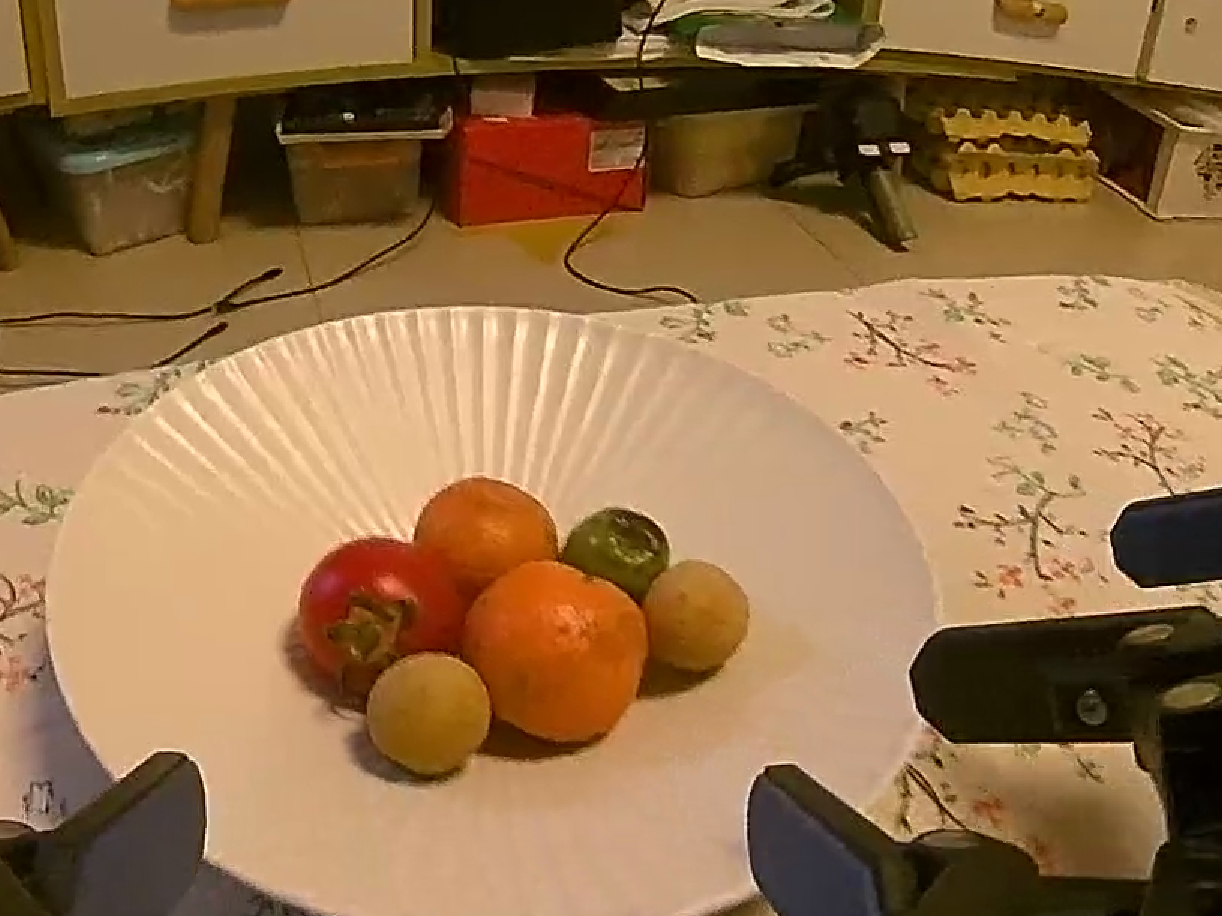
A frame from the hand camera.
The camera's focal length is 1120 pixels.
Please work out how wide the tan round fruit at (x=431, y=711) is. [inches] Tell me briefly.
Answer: Close to 1in.
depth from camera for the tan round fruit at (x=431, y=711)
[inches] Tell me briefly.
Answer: Roughly 9in from the viewpoint.
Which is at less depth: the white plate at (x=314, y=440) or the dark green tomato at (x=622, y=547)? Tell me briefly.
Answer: Looks like the dark green tomato.
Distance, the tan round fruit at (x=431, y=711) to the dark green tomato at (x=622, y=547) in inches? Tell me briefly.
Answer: Straight line: 3in.
